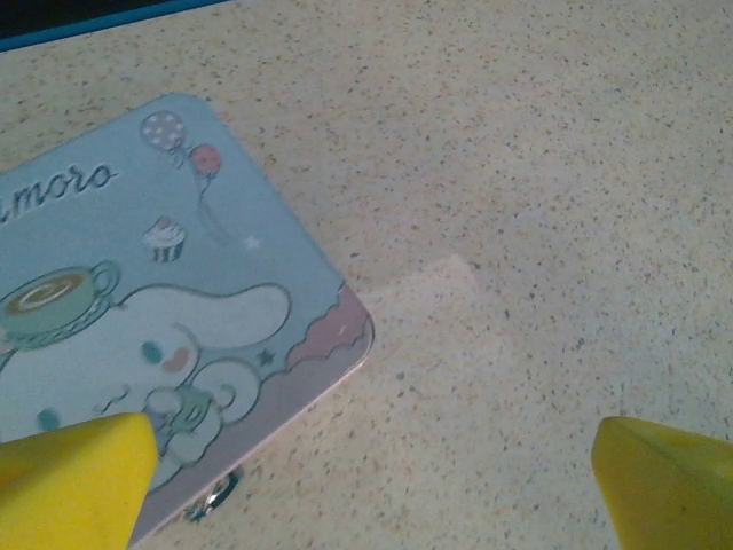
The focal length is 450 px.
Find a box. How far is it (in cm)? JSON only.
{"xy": [171, 322], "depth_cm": 14.9}
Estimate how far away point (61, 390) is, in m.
0.14
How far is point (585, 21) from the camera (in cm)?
33.0
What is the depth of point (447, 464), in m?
0.23
